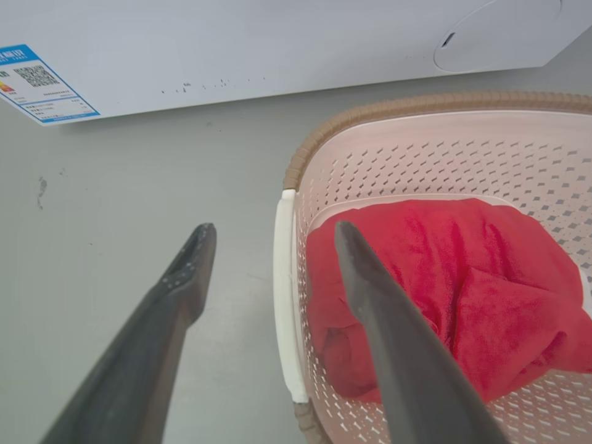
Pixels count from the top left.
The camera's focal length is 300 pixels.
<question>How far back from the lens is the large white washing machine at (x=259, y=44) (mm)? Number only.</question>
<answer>290</answer>
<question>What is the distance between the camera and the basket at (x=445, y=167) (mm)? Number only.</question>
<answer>301</answer>
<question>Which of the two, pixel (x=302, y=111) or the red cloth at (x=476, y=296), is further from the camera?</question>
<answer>pixel (x=302, y=111)</answer>
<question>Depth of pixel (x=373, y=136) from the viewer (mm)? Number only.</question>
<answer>250</answer>
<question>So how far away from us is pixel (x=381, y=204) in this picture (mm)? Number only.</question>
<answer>336</answer>
